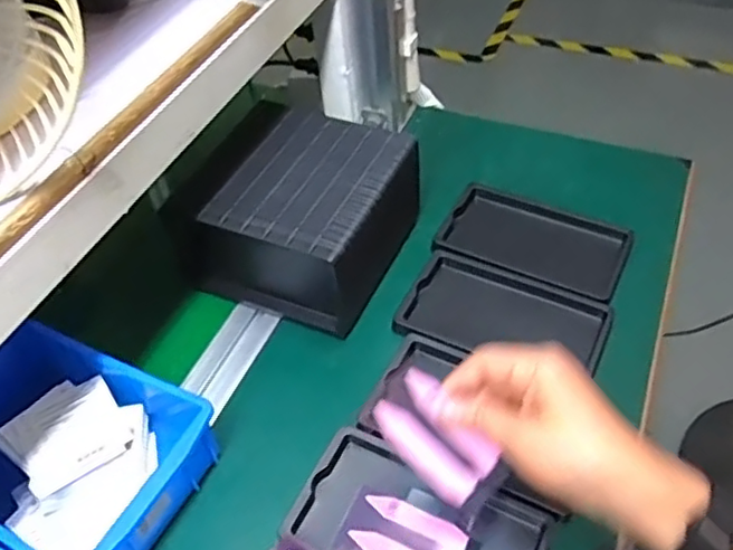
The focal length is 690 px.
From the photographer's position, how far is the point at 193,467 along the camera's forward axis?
0.470 meters

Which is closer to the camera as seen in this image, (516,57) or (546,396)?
(546,396)

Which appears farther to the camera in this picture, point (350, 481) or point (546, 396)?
point (350, 481)

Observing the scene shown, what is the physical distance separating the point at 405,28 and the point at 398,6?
2.9 cm

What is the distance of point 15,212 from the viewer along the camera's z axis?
354 millimetres

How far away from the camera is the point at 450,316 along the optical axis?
62.0 centimetres

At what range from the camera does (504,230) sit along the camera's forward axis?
672 millimetres

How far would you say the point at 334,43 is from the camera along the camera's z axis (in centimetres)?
66.0

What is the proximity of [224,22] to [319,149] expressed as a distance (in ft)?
0.473

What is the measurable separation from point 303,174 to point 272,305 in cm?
11.3

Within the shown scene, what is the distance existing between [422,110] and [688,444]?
80.2cm

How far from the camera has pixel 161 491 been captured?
17.15 inches

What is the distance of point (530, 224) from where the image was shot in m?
0.658

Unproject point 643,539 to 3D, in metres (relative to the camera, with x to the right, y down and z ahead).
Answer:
(0.144, 0.138, 0.359)

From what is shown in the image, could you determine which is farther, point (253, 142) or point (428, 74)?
point (428, 74)

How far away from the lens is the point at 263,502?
1.565 feet

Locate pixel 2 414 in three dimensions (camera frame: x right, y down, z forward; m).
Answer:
(-0.279, 0.107, 0.529)

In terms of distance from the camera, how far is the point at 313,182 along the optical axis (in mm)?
557

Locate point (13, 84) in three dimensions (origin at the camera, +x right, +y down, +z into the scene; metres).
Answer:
(-0.183, -0.099, 0.358)

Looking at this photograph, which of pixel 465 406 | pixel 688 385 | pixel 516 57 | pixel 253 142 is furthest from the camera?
pixel 516 57

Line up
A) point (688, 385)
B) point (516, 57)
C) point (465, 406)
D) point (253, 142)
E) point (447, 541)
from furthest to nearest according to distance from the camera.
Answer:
point (516, 57) → point (688, 385) → point (253, 142) → point (447, 541) → point (465, 406)

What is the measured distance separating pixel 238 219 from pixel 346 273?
9.4cm

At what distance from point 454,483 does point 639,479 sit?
10.2cm
